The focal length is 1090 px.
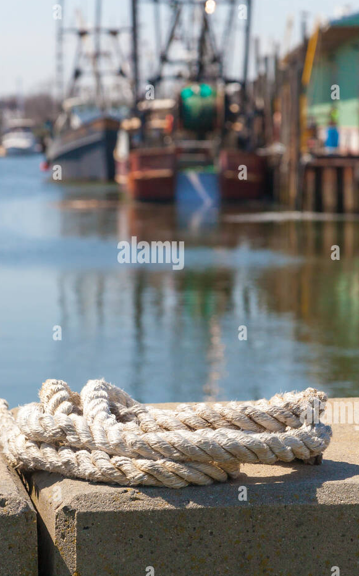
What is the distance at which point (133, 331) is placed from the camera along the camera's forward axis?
37.0 feet

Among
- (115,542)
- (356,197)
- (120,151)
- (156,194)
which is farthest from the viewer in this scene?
(120,151)

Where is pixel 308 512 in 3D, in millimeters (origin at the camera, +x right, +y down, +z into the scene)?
(356, 622, 3035)

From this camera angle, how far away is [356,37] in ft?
109

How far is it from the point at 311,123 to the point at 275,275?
76.6 ft

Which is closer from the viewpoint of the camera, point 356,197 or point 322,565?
point 322,565

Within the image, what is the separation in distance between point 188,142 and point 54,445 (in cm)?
3667

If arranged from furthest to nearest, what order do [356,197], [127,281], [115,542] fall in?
[356,197] > [127,281] > [115,542]

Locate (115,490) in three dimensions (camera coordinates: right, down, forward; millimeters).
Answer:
(-179, 564, 3029)

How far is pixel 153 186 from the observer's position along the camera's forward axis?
36.3 metres

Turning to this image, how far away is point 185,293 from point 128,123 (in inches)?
1260

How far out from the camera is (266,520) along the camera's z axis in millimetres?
3017

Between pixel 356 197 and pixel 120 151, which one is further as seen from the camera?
pixel 120 151

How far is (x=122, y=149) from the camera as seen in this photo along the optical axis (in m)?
57.2

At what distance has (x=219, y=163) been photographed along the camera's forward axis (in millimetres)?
36150

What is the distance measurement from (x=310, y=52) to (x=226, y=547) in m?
31.3

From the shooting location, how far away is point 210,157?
38518 mm

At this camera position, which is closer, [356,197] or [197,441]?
[197,441]

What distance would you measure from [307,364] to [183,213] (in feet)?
71.1

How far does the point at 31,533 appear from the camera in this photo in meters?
3.01

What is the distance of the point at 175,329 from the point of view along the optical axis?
11.4 m

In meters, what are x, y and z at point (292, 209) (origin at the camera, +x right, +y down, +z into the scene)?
(3.24, -2.25, 31.26)

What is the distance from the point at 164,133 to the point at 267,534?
131 feet
